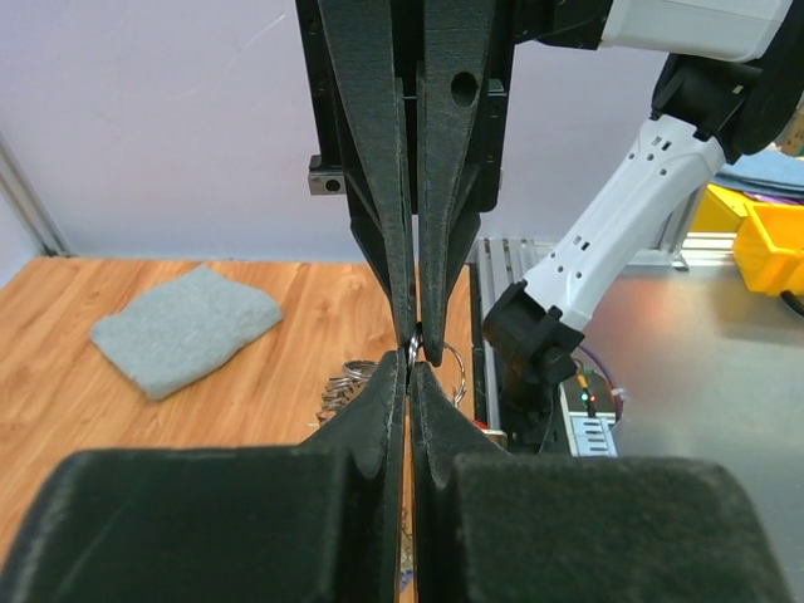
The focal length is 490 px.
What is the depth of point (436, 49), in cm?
13.9
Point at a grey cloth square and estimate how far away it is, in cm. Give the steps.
Pixel: (182, 329)
Endpoints: (118, 369), (249, 287)
Size in the image = √((249 − 118)² + (369 − 287)²) = 155 px
True size ≈ 19.0 cm
Distance = focal length × true size / size in the image = 490 × 19.0 / 155 = 60.1 cm
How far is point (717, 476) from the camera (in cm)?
3.4
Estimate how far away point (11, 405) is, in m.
0.57
